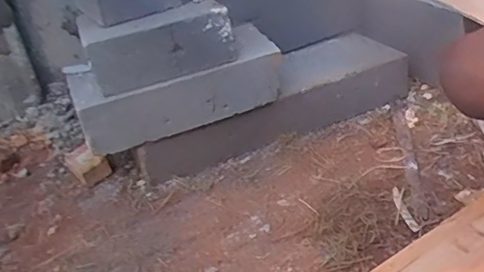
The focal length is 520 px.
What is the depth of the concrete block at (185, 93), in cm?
96.6
